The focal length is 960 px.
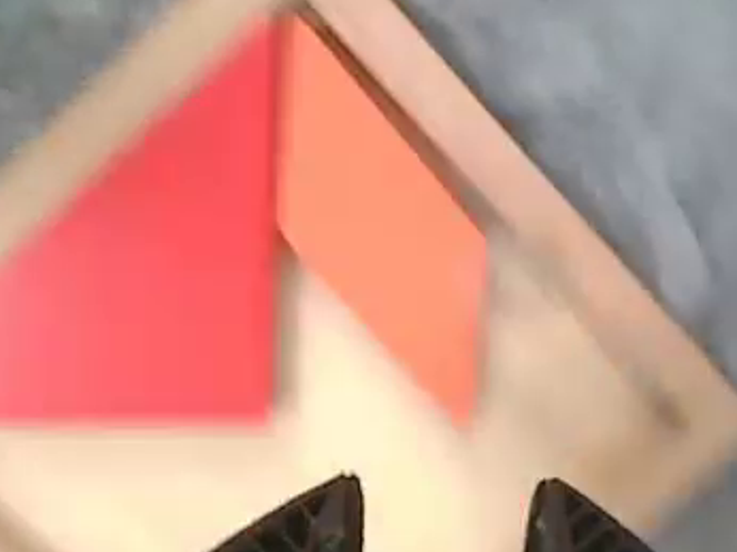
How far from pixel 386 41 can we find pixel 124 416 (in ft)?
0.25

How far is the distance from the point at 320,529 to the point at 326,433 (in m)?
0.07

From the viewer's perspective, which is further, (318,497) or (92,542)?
(92,542)

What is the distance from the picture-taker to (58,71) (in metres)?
0.17

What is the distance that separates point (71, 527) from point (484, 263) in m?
0.09

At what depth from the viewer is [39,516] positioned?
0.577 feet

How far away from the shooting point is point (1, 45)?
0.16 meters

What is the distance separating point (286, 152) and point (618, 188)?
59mm

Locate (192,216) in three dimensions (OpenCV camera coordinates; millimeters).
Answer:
(-29, -10, 164)

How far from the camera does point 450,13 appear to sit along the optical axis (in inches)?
6.59

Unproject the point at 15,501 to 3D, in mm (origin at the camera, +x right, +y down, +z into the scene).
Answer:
(-64, 41, 175)

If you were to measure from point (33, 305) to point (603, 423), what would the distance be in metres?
0.10

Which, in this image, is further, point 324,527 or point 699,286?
point 699,286

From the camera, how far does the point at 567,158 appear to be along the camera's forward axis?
0.565ft

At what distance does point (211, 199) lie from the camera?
0.16 metres

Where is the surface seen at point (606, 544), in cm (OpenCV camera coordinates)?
(2.8, 3.1, 11.0)

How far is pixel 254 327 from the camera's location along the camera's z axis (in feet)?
0.55

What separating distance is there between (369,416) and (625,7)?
0.09 m

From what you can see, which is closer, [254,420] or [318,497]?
[318,497]

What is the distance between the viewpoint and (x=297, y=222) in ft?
0.54

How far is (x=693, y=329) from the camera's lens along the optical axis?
17.8cm
